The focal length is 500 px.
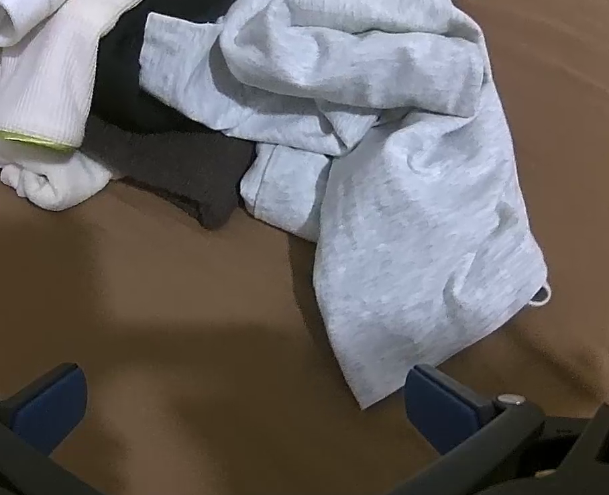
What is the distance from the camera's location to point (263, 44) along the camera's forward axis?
0.797 ft

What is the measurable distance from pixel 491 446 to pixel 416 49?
20.6 cm

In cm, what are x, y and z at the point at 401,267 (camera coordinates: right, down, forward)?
(4.5, 0.9, 23.2)

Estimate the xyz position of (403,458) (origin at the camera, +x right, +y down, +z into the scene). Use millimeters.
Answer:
(47, 94, 211)

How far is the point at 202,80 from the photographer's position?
0.259 meters

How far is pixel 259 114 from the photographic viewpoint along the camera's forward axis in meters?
0.271

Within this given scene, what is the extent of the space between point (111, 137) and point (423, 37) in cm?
18.7

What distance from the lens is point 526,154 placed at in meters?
0.298

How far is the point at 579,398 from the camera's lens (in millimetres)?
214

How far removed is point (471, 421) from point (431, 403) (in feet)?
0.066

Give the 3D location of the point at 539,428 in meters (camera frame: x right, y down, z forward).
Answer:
(0.047, 0.034, 0.086)

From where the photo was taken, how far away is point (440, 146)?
0.240 metres

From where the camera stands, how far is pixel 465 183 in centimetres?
23.3

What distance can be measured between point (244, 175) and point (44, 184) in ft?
0.403

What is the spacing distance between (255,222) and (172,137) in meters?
0.069

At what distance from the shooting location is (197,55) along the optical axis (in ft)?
0.826

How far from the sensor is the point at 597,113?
33.1 centimetres

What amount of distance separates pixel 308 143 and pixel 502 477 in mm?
219
